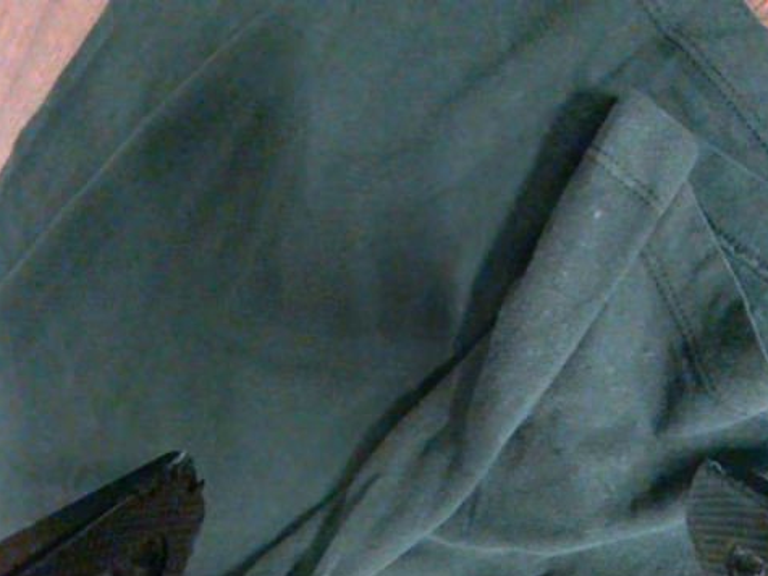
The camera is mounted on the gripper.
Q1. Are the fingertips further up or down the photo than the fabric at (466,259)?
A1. down

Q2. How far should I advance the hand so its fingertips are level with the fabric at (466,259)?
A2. 0.127 m

